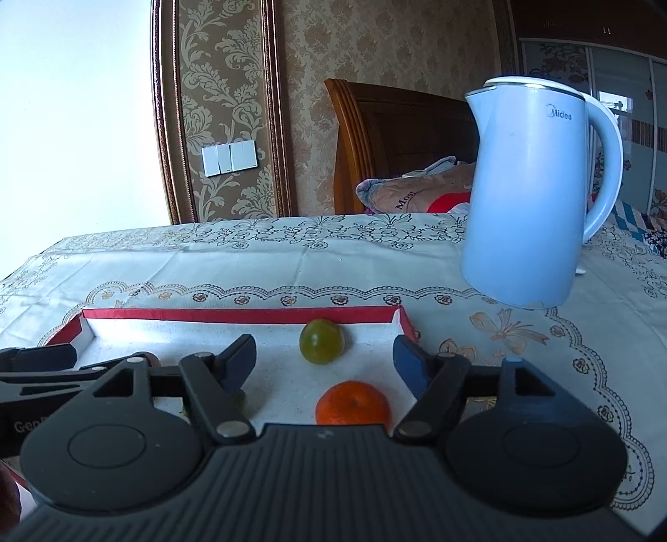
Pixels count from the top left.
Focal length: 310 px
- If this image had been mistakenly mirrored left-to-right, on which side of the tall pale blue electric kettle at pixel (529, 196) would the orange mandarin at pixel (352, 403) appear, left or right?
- Right
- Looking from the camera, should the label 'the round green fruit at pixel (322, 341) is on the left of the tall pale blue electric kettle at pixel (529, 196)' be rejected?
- No
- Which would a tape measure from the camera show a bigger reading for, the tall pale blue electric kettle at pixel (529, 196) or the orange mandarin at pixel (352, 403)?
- The tall pale blue electric kettle
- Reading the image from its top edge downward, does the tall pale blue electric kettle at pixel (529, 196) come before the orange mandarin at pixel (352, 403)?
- Yes
